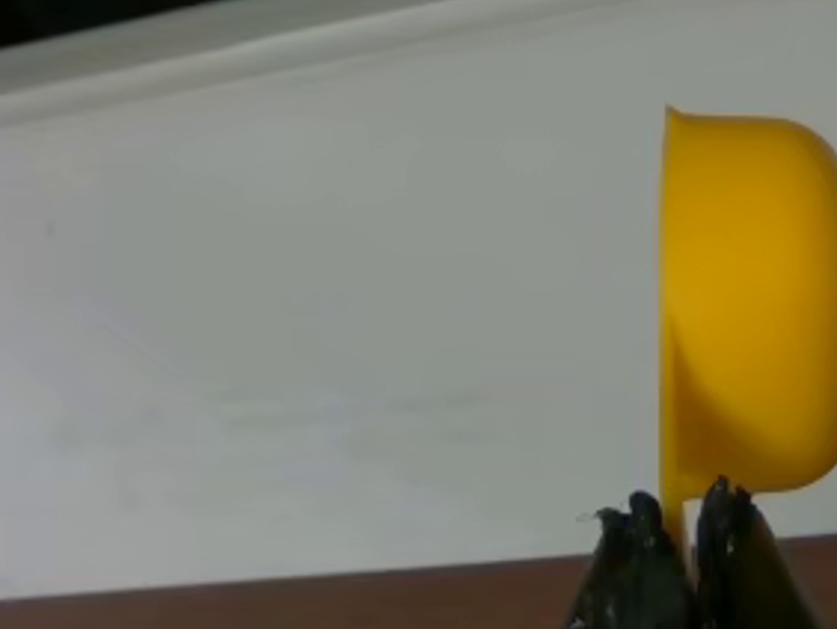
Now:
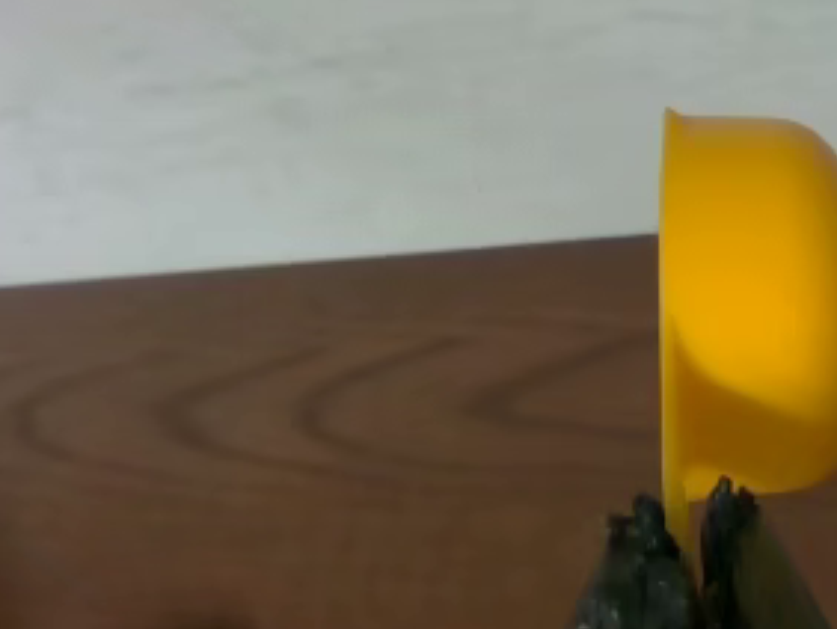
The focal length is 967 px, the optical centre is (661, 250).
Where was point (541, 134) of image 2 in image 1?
[584, 462]
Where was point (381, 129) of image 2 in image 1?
[444, 456]
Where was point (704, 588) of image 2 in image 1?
on the gripper
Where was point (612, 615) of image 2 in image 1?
on the gripper
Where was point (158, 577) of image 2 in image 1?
out of view
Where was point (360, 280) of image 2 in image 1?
[404, 590]
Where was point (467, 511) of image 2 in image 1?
out of view
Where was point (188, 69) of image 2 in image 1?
[284, 405]
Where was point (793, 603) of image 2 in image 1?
on the gripper
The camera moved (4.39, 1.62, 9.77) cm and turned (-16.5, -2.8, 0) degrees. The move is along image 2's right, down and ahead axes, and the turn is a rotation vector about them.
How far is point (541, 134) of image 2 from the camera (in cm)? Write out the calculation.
In image 1: (584, 462)
Lens distortion: small
Corrected for the turn = (584, 462) rotated by (16.5, 2.8, 0) degrees = (633, 180)
Parallax in x = 633 - 541 = 92 px
Pixels from centre = 633 - 661 = -28 px
Depth = (focal length × move right - pixels from centre × move ahead) / parallax = (967 × 4.39 - (-28) × 9.77) / 92 = (4245.13 - (-273.56)) / 92 = 4518.69 / 92 = 49.1 cm
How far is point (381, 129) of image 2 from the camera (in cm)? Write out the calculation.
In image 1: (444, 456)
Lens distortion: small
Corrected for the turn = (444, 456) rotated by (16.5, 2.8, 0) degrees = (497, 174)
Parallax in x = 497 - 381 = 116 px
Pixels from centre = 497 - 661 = -164 px
Depth = (focal length × move right - pixels from centre × move ahead) / parallax = (967 × 4.39 - (-164) × 9.77) / 116 = (4245.13 - (-1602.28)) / 116 = 5847.41 / 116 = 50.4 cm
